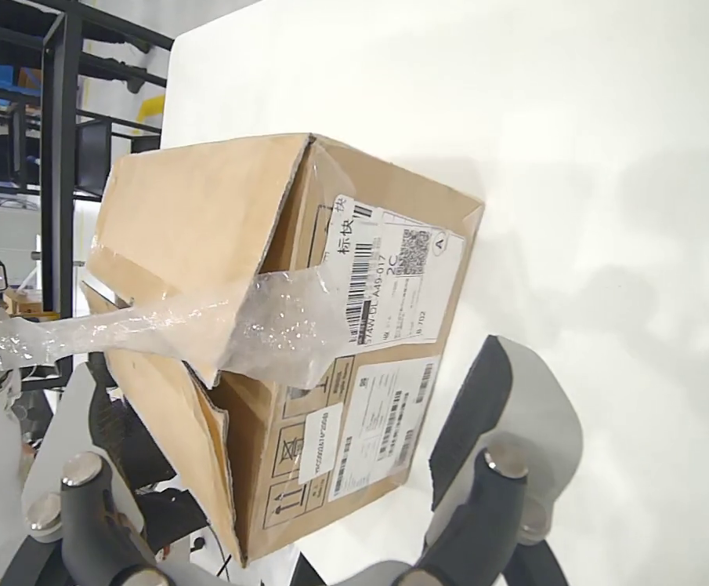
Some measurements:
Prompt: I'd like the distance from the camera to the spot at [370, 274]. Answer in centimeters. Leave out the unit.
Response: 20.8

Prompt: Judging from the image, how far is the spot at [236, 503] from the spot at [370, 274]? Answer in centimeters. Leave out the unit.
Response: 14.8

Prompt: Which sits closer to the camera, the spot at [276, 131] or the spot at [544, 214], in this frame?
Response: spot at [544, 214]

Prompt: Compute the depth of the spot at [359, 466] in camera coordinates. Answer in centimeters. Leave out the unit.
Response: 25.2

Prompt: Distance, the spot at [276, 131] to the spot at [232, 454]? Answer in centimeters. Leave out the unit.
Response: 36.2

Prompt: Would you say the spot at [236, 503] sits under 10 cm away from the camera? True or false?
Response: False

